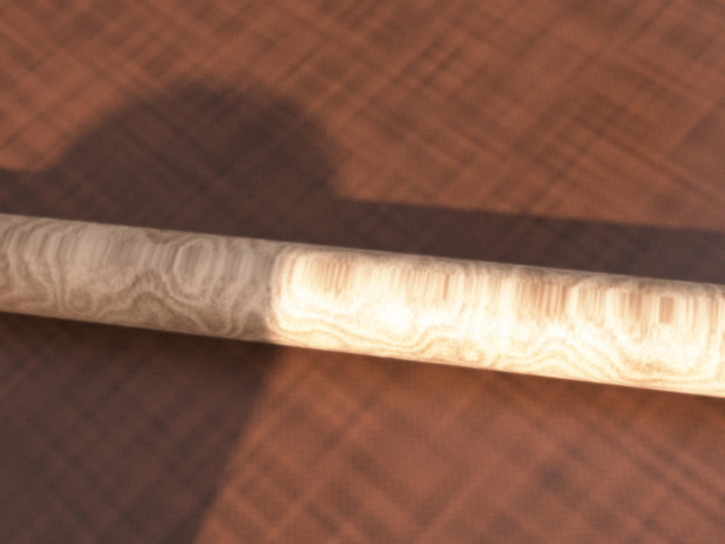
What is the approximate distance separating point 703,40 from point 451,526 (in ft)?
0.511

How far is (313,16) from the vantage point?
0.313 metres

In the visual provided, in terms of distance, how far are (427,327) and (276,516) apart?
0.056 meters

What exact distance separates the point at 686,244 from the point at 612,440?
0.056 metres

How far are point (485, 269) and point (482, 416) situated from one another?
0.036 meters

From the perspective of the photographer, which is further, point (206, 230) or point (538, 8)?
point (538, 8)

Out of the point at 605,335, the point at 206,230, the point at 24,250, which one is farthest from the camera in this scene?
the point at 206,230

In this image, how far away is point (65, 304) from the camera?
0.252 metres

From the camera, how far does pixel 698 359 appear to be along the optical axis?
0.720 ft

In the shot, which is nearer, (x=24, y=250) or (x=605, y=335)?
(x=605, y=335)

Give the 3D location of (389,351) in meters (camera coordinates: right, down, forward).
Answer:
(0.006, 0.019, 0.238)

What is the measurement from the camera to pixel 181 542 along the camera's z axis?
236mm

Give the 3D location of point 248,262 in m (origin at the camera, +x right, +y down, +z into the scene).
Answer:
(-0.027, -0.002, 0.241)

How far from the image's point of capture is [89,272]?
247mm

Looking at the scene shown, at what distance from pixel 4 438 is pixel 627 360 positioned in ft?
0.498

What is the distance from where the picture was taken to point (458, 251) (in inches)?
10.44

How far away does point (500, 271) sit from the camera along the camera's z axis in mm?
233

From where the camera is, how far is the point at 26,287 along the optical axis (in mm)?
252

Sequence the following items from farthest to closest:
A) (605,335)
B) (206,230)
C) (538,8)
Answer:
1. (538,8)
2. (206,230)
3. (605,335)

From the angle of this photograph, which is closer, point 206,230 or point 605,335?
point 605,335

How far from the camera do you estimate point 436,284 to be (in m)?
0.232

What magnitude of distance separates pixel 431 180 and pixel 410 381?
0.059 metres

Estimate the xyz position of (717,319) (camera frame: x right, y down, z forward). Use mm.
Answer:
(76, 10, 219)
